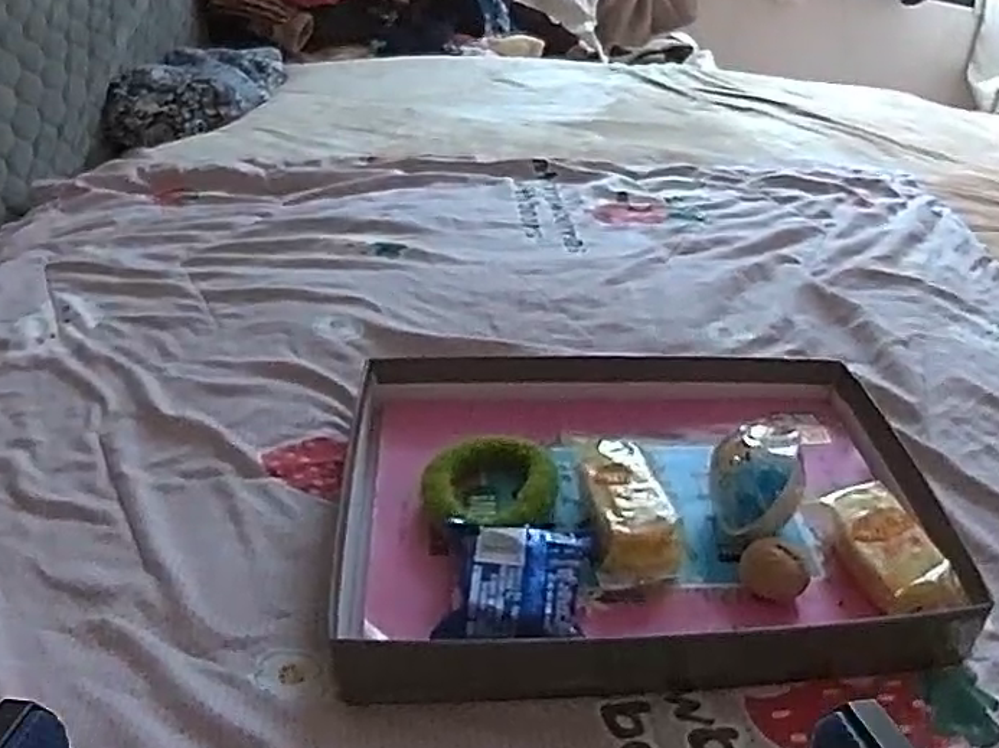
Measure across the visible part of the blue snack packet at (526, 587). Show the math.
Physical size ≈ 5.5 cm
Edge pixels: (456, 579), (581, 594)
Apparent size = sqrt((581 - 456)^2 + (594 - 579)^2) = 126 px
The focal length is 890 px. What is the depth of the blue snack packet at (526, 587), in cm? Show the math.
Depth = focal length * physical size / apparent size = 890 * 5.5 / 126 = 38.8 cm
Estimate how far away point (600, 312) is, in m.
0.634
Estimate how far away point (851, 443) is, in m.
0.507
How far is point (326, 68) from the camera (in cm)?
155.4
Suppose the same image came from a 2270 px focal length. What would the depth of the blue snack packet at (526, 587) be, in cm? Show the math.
Depth = focal length * physical size / apparent size = 2270 * 5.5 / 126 = 99.1 cm
